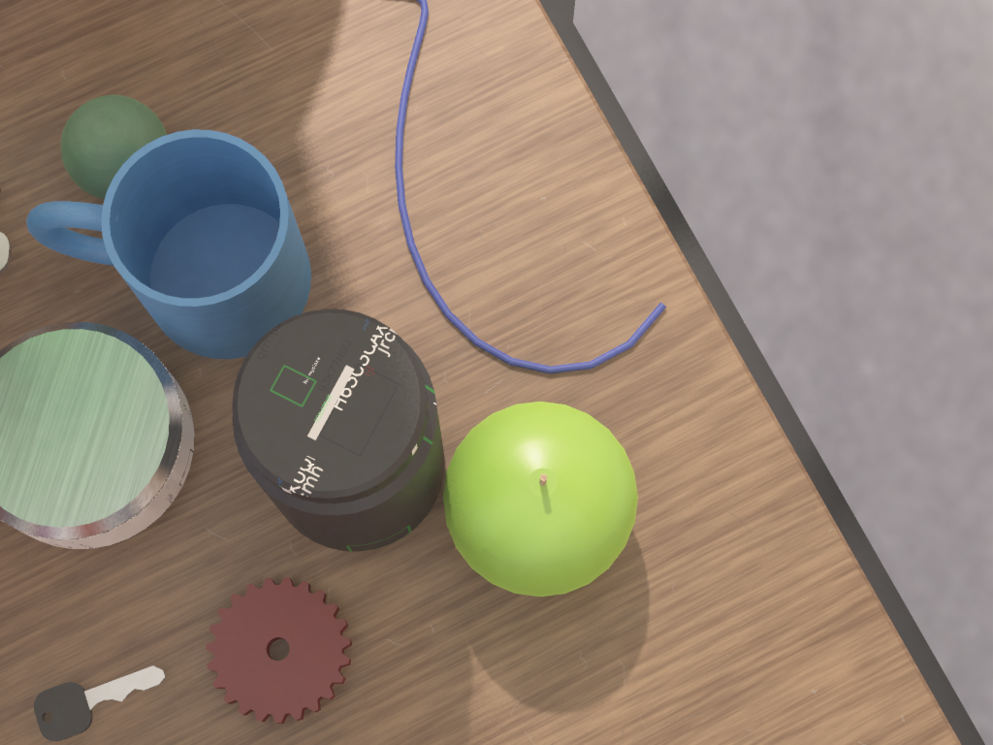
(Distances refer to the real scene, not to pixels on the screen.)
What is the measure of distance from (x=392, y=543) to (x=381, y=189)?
0.15 metres

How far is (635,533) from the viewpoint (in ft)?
2.08

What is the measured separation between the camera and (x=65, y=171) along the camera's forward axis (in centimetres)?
67.0

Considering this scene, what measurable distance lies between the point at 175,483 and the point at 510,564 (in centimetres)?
13.9

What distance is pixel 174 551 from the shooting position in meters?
0.63

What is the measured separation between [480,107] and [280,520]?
19.3 cm

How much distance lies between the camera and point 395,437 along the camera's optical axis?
1.720 ft

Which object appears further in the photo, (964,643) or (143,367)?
(964,643)

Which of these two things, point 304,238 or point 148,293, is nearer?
point 148,293

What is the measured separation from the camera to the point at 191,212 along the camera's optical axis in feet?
2.17

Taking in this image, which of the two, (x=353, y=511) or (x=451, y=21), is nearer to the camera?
(x=353, y=511)

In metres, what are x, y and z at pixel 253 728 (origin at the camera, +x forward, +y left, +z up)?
(0.615, 0.093, -0.136)

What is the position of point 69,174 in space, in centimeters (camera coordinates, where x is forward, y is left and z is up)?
(64.3, 17.2, 8.0)

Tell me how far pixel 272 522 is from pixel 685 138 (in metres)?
0.87

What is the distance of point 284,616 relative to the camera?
61.6 cm

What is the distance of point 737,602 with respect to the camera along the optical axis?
0.63m

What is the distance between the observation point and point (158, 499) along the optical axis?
2.007 ft
